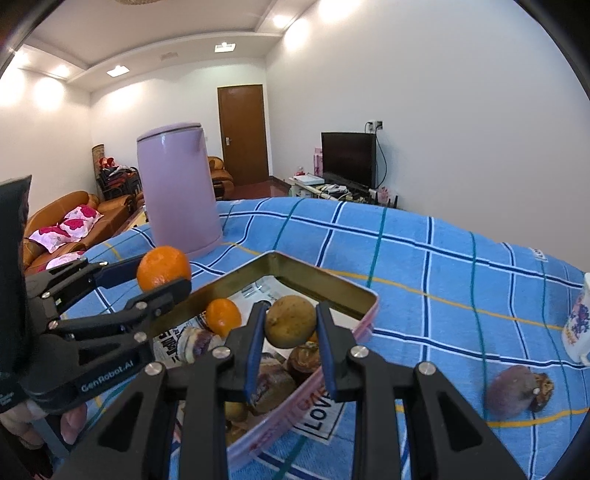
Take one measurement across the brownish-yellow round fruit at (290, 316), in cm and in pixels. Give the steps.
Real size ≈ 2.6 cm
Endpoints: (290, 295), (290, 348)
Size in the image = 348 - 295 = 53 px
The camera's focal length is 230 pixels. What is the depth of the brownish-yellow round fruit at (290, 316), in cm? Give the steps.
Depth = focal length × real size / size in the image = 230 × 2.6 / 53 = 11.3 cm
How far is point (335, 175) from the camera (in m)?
2.062
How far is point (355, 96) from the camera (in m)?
1.605
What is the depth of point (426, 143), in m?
1.154
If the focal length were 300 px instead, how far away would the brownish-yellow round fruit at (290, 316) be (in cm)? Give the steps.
Depth = focal length × real size / size in the image = 300 × 2.6 / 53 = 14.7 cm
